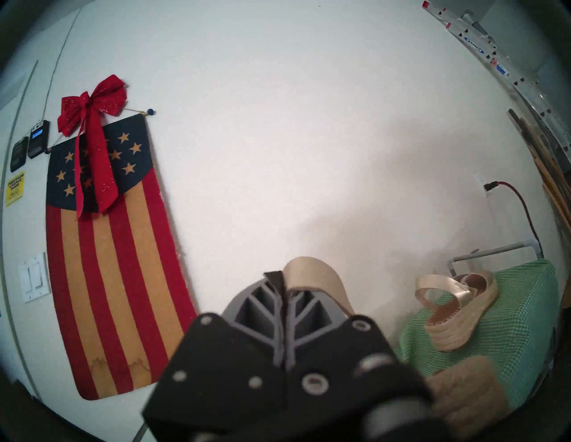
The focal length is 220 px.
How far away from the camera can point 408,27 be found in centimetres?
111.4

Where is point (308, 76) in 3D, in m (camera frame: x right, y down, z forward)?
(0.092, -0.540, 0.769)

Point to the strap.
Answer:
[312,274]

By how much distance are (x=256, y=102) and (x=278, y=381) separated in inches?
30.38

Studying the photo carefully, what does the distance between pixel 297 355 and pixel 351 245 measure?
21.79 inches

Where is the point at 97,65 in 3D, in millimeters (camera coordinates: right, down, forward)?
(-729, -603, 642)

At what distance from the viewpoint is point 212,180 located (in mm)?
579

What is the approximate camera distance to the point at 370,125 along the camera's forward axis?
74.0cm

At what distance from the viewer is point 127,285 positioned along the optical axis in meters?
0.458

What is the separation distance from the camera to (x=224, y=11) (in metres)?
0.840

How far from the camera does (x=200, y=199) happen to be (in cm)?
55.7

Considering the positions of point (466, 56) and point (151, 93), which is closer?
point (151, 93)

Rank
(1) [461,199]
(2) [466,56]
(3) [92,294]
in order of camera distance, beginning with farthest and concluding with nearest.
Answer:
(2) [466,56]
(1) [461,199]
(3) [92,294]

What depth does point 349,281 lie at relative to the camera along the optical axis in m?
0.556

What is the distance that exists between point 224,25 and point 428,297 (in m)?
1.276

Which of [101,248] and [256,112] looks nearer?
[101,248]

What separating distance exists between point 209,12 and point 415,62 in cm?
104.3

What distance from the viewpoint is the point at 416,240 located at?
0.630 m
